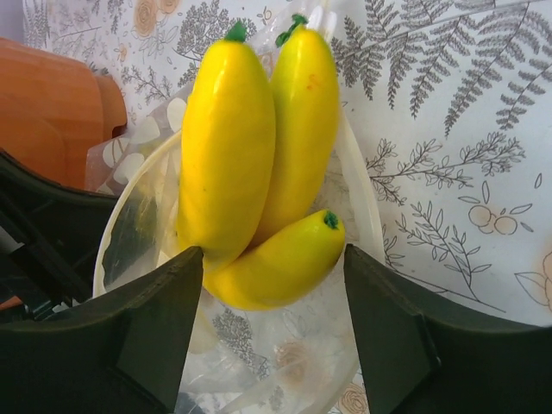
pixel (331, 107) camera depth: 13.0 cm
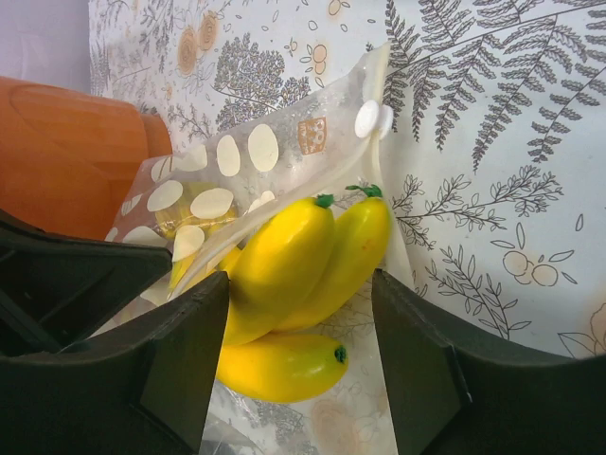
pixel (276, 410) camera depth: 27.2 cm
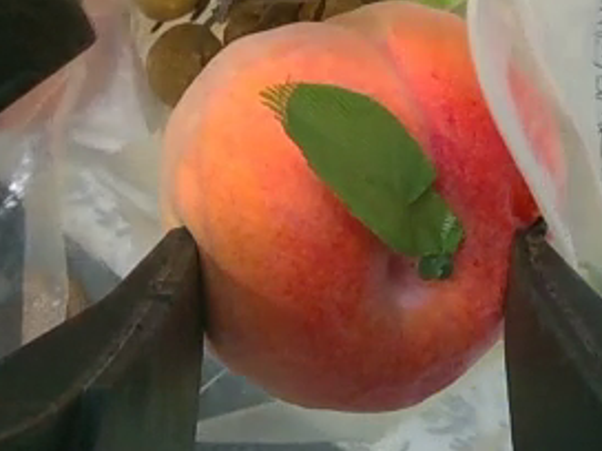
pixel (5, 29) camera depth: 13.5 cm
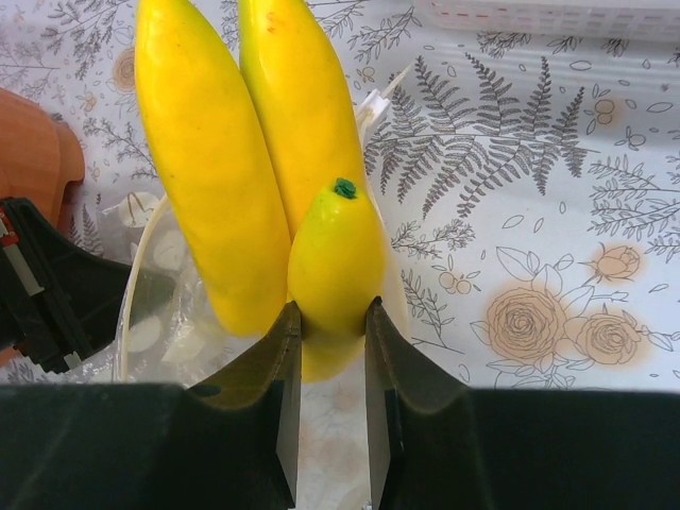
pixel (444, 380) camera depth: 8.2 cm
